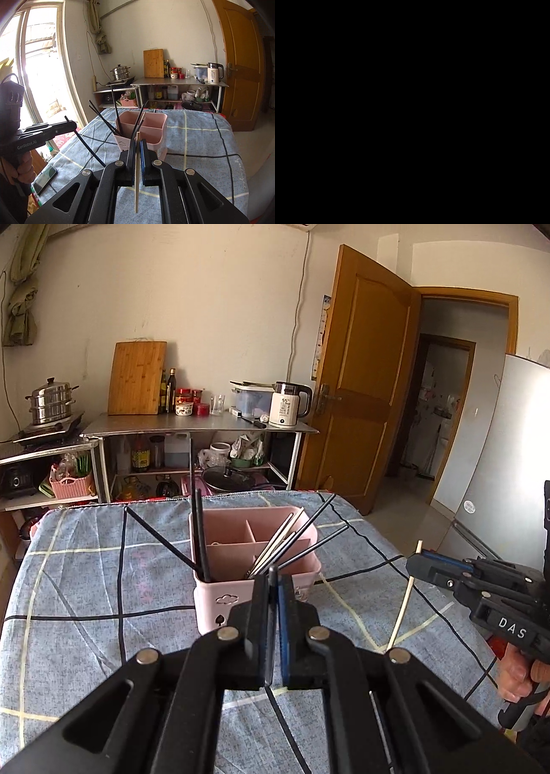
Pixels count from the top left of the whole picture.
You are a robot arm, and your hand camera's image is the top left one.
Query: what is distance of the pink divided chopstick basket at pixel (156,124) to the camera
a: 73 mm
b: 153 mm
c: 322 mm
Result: c: 322 mm
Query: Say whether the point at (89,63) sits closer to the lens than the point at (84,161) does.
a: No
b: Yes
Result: a: No
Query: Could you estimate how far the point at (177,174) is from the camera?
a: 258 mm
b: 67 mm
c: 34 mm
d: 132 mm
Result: b: 67 mm
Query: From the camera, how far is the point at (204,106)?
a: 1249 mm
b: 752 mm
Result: a: 1249 mm
